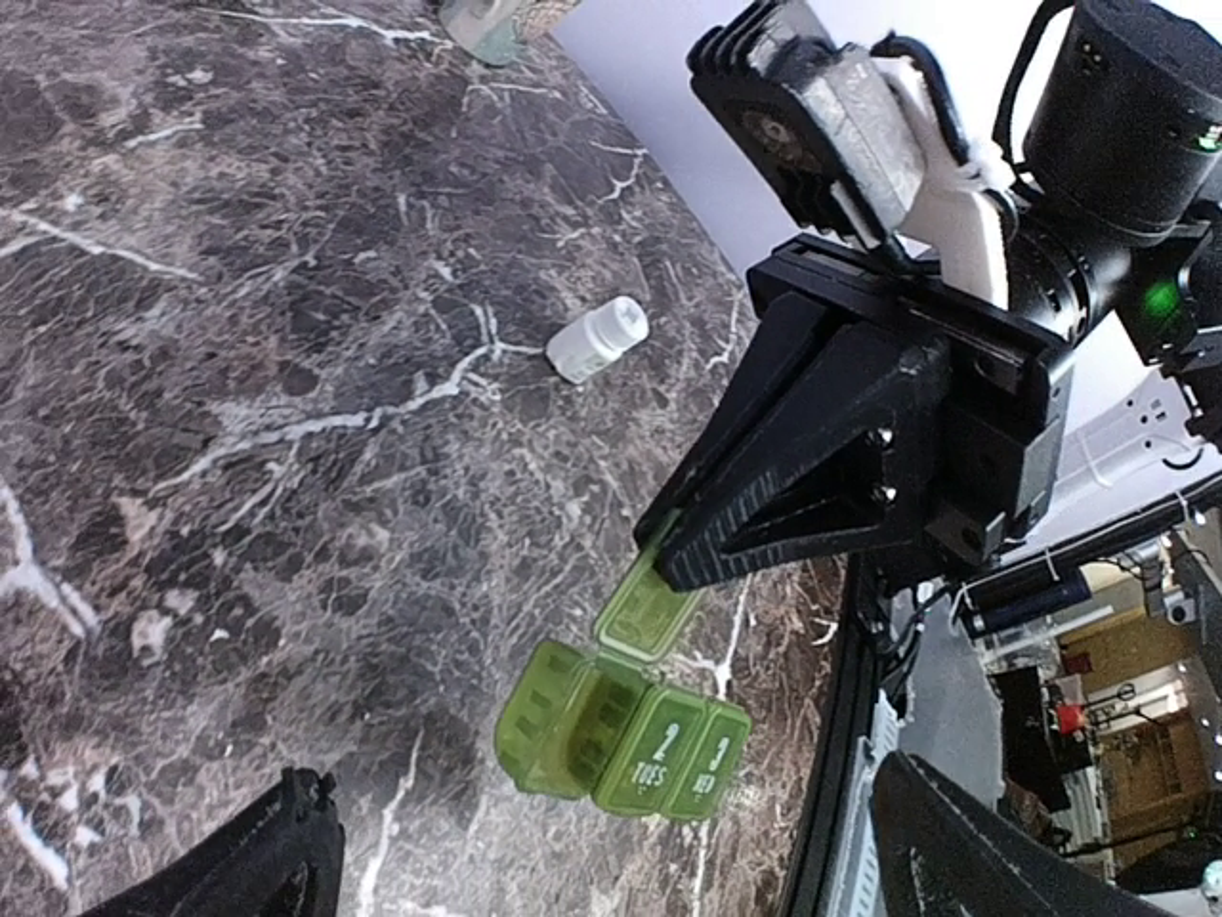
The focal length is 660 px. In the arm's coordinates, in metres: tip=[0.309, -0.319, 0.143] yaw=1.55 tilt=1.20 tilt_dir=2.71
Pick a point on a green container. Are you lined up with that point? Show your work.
Green container: at (701, 784)
Going straight down, the gripper lands at: (303, 811)
Offset right in the picture ≈ 0.094 m
Offset up in the picture ≈ 0.015 m
Picture right, in the arm's axes = (cos(yaw), sin(yaw)) = (cos(1.55), sin(1.55)) = (0.021, 1.000)
Picture up, in the arm's axes = (-sin(yaw), cos(yaw)) = (-1.000, 0.021)
Move = offset right * picture right + offset up * picture up = 0.094 * (0.021, 1.000) + 0.015 * (-1.000, 0.021) = (-0.013, 0.094) m
Goal = tip + move = (0.309, -0.319) + (-0.013, 0.094) = (0.296, -0.225) m
Distance to move = sqrt((-0.013)^2 + 0.094^2) = 0.095 m
Lined up (within 0.02 m)? 0.095 >= 0.02, so no
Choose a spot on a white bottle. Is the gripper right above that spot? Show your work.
White bottle: at (613, 329)
Going straight down, the gripper lands at: (303, 811)
Offset right in the picture ≈ 0.093 m
Offset up in the picture ≈ 0.232 m
Picture right, in the arm's axes = (cos(yaw), sin(yaw)) = (cos(1.55), sin(1.55)) = (0.021, 1.000)
Picture up, in the arm's axes = (-sin(yaw), cos(yaw)) = (-1.000, 0.021)
Move = offset right * picture right + offset up * picture up = 0.093 * (0.021, 1.000) + 0.232 * (-1.000, 0.021) = (-0.230, 0.098) m
Goal = tip + move = (0.309, -0.319) + (-0.230, 0.098) = (0.079, -0.221) m
Distance to move = sqrt((-0.230)^2 + 0.098^2) = 0.250 m
Lined up (within 0.02 m)? 0.250 >= 0.02, so no
